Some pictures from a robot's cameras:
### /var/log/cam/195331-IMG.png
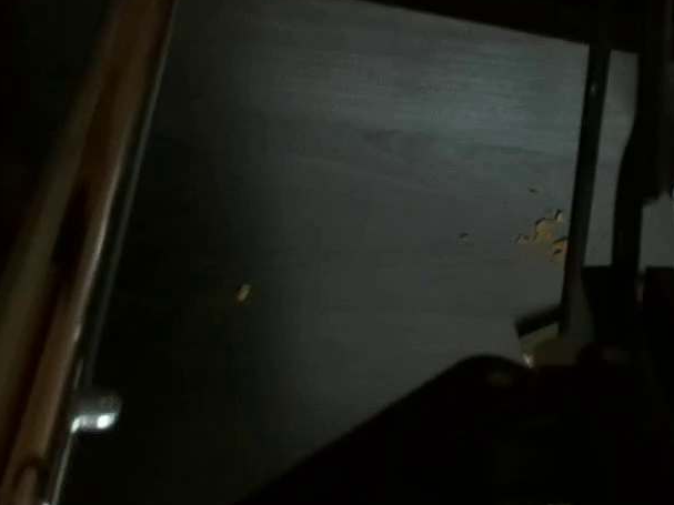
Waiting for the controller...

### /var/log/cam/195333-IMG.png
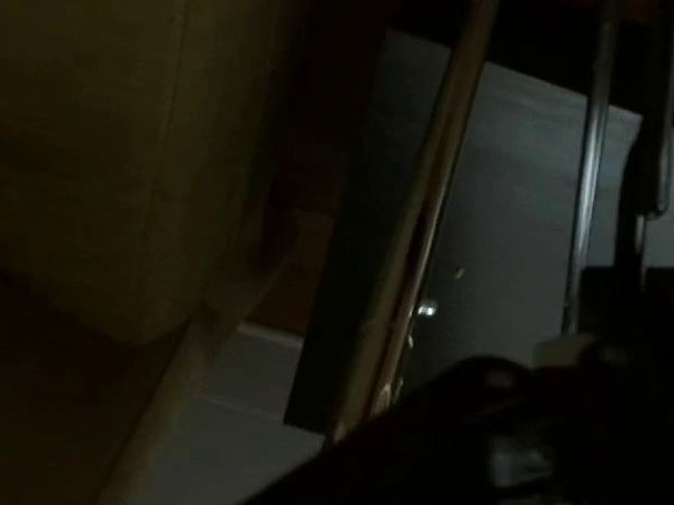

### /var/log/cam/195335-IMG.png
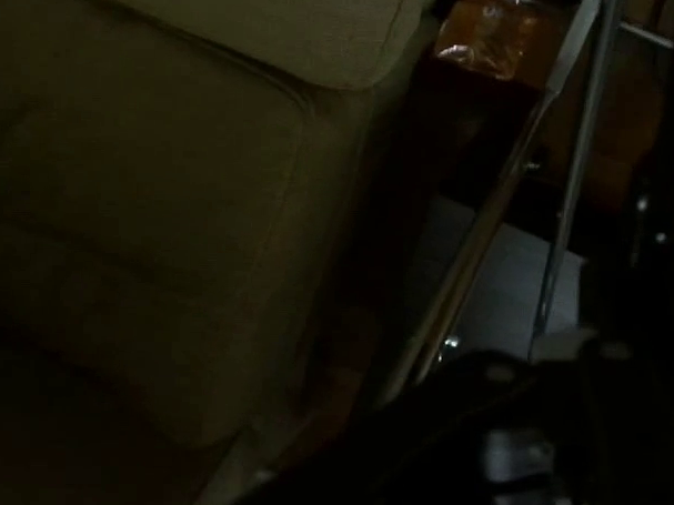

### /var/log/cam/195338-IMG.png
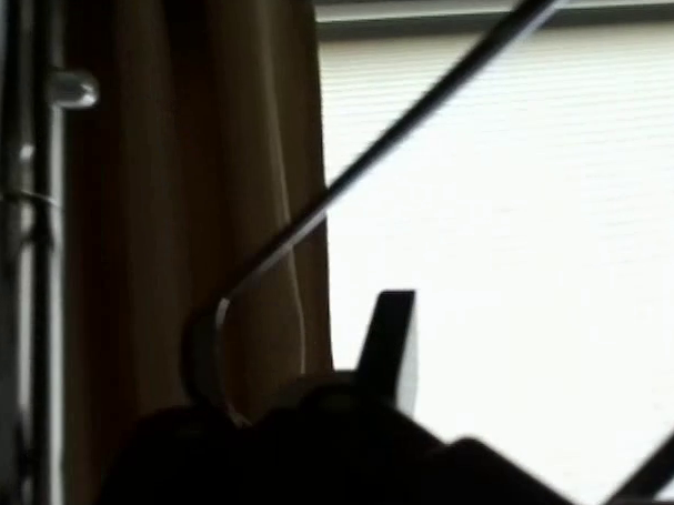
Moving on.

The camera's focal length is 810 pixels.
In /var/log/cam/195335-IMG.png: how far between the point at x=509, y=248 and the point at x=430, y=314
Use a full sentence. The distance from the point at x=509, y=248 to the point at x=430, y=314 is 24.5 cm.
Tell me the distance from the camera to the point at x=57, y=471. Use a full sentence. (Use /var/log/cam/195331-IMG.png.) The range from the camera to the point at x=57, y=471 is 18.4 cm.
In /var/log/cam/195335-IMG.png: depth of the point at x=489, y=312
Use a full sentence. The distance between the lens and the point at x=489, y=312 is 86.7 cm.
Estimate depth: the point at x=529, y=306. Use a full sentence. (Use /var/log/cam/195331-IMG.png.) The distance between the lens and the point at x=529, y=306 is 57.5 cm.
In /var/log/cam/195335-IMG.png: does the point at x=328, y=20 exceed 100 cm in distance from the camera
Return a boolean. False
